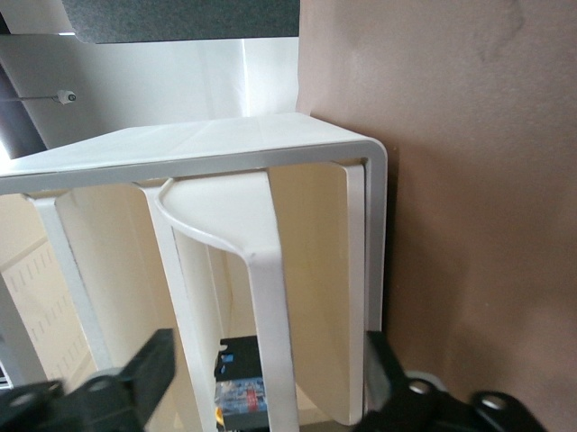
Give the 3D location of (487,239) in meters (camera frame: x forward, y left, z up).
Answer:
(0.148, -0.083, -0.009)

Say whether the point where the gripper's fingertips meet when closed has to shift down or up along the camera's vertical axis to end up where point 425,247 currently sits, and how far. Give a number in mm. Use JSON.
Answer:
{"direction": "up", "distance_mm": 46}

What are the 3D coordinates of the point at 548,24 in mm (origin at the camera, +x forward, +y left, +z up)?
(110, -81, 62)

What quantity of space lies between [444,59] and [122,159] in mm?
195

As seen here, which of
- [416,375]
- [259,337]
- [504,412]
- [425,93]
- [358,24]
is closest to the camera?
[504,412]

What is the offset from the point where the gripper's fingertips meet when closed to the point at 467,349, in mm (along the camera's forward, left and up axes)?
(5, -96, -1)

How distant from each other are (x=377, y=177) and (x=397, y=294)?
0.287ft

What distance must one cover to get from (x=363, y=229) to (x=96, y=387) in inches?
7.52

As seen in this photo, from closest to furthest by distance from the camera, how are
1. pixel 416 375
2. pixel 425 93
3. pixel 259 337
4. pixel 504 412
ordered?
1. pixel 504 412
2. pixel 259 337
3. pixel 425 93
4. pixel 416 375

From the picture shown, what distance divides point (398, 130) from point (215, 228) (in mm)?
141

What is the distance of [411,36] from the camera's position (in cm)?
20.0

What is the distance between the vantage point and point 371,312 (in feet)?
0.899

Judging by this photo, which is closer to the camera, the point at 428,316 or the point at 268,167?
the point at 428,316

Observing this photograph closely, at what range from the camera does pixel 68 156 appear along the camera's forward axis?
0.269m

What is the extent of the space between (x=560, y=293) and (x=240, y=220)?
12.7 centimetres

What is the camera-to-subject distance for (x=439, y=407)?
10.0 cm

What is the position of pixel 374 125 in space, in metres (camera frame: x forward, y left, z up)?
(0.272, -0.065, 0.074)

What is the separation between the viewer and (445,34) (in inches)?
6.54

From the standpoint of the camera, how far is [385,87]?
0.244m

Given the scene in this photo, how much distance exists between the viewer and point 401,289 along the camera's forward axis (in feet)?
0.807

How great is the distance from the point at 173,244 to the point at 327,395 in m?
0.235

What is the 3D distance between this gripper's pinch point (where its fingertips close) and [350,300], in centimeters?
12.6

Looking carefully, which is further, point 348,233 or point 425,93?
point 348,233

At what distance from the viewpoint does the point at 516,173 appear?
12.8cm

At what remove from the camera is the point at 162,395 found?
14.0cm

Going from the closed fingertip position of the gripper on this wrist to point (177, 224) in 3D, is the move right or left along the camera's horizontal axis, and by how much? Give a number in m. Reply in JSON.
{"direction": "left", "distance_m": 0.045}

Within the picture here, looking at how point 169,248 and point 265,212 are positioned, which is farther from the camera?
point 169,248
